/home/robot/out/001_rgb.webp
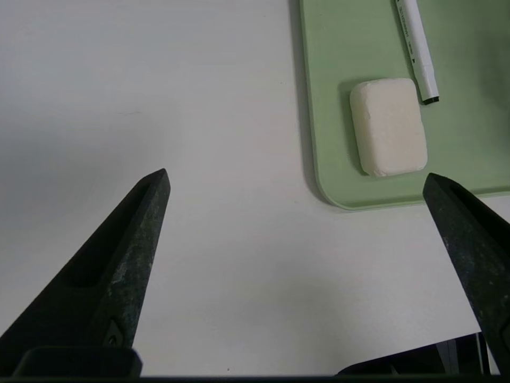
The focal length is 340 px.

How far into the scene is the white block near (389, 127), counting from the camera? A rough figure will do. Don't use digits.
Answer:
Thirty centimetres.
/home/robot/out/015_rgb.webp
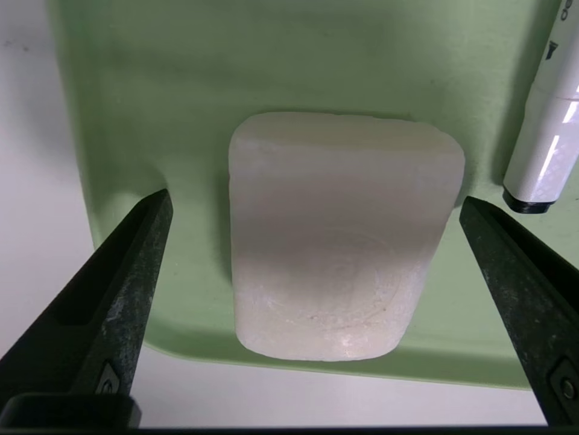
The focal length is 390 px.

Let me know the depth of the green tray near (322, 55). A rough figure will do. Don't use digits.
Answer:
Ten centimetres.
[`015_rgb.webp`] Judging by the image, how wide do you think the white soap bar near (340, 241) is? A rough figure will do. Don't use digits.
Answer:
Six centimetres.
